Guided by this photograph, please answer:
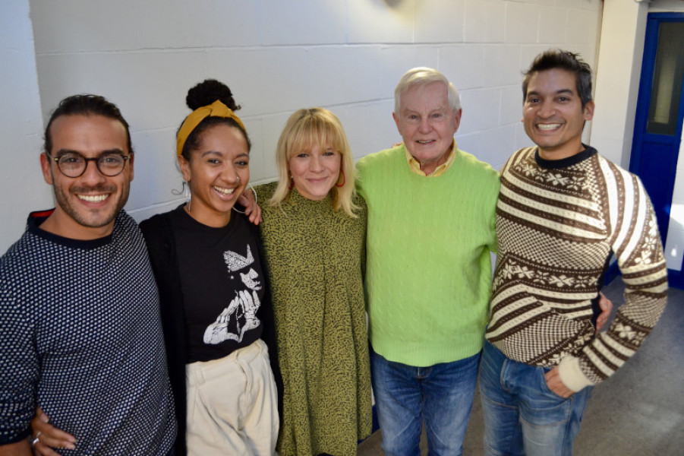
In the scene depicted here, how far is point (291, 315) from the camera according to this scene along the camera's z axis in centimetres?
174

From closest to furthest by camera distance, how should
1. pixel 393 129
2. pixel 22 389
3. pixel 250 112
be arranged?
pixel 22 389 → pixel 250 112 → pixel 393 129

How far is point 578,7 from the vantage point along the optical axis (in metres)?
4.07

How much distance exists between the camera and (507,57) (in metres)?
3.49

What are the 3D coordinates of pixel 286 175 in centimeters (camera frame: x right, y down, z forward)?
(-17, -16, 175)

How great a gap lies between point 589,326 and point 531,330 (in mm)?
177

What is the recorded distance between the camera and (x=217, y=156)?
1563 millimetres

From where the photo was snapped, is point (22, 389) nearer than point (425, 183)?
Yes

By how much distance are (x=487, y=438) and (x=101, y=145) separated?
5.35 ft

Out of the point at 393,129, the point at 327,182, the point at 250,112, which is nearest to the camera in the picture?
the point at 327,182

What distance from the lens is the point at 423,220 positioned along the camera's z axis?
1.84m

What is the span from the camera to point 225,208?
5.19ft

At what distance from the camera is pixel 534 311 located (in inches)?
70.1

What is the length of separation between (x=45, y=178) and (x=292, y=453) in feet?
3.83

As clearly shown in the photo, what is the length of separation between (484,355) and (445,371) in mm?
173

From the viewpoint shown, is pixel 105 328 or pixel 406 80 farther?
pixel 406 80

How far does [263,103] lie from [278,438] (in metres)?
1.20

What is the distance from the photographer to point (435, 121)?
1.81 meters

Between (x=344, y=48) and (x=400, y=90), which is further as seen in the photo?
(x=344, y=48)

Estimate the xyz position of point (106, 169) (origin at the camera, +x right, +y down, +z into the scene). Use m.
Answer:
(-0.53, -0.13, 1.29)

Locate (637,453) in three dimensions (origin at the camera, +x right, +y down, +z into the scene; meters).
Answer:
(1.40, 1.07, 2.70)

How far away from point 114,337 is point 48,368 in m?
0.14

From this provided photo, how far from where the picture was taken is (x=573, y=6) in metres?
4.02
